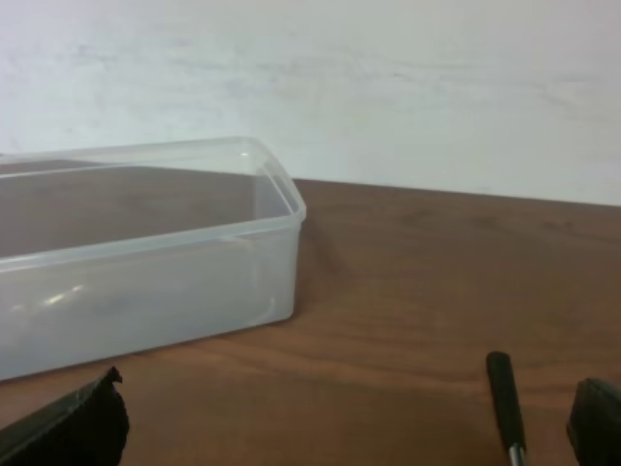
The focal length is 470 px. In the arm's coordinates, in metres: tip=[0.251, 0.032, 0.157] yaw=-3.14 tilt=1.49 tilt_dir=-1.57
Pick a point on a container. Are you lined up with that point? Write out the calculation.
Container: pixel (86, 255)
Where the gripper would land if lowered vertically: below the image
Gap right in the image ≈ -0.154 m
Gap up in the image ≈ 0.173 m
Image right, in the arm's axes = (cos(yaw), sin(yaw)) = (cos(-3.14), sin(-3.14)) = (-1.000, -0.002)
Image up, in the arm's axes = (-sin(yaw), cos(yaw)) = (0.002, -1.000)
Move = gap right * image right + gap up * image up = -0.154 * (-1.000, -0.002) + 0.173 * (0.002, -1.000) = (0.154, -0.173) m
Target = tip + move = (0.251, 0.032) + (0.154, -0.173) = (0.405, -0.141) m
Length of the move = sqrt(0.154^2 + (-0.173)^2) = 0.232 m
Lined up (within 0.02 m)? 0.232 >= 0.02, so no
